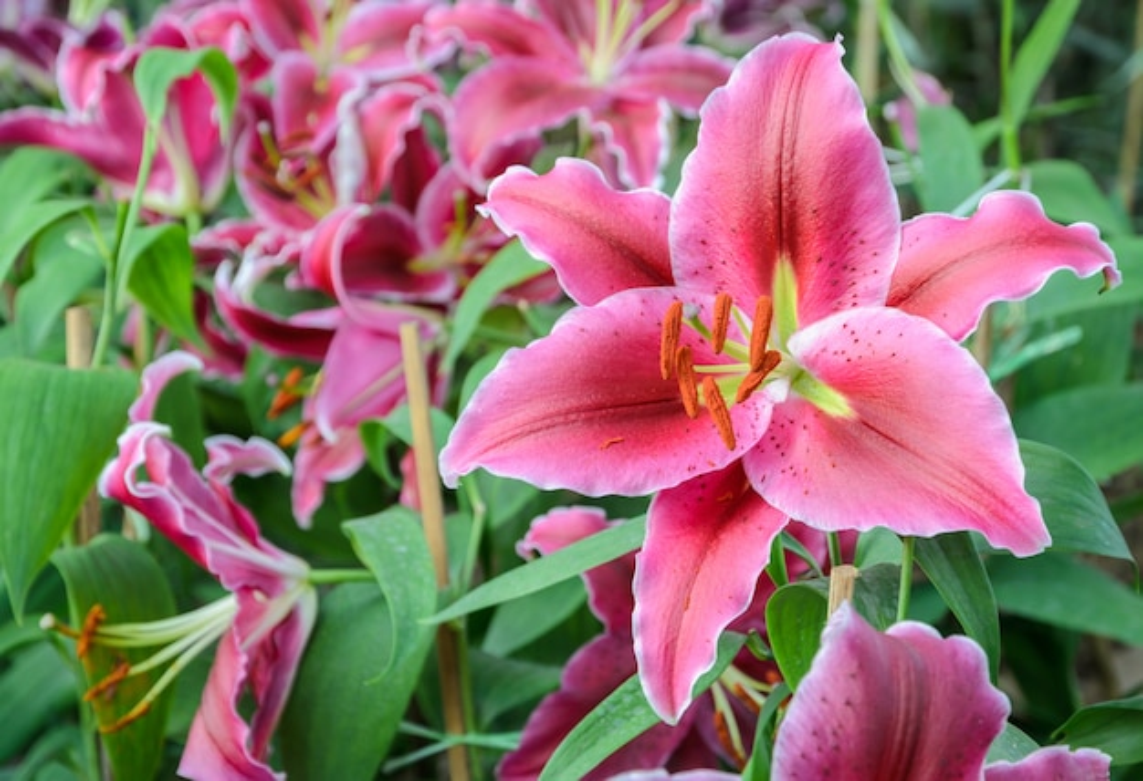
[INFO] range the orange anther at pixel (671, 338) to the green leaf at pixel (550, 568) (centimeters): 8.5
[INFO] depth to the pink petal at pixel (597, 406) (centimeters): 62.3
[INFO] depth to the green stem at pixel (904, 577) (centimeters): 58.9
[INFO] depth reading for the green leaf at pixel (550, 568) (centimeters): 65.0
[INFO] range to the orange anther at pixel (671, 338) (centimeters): 61.0
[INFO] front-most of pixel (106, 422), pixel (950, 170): pixel (106, 422)
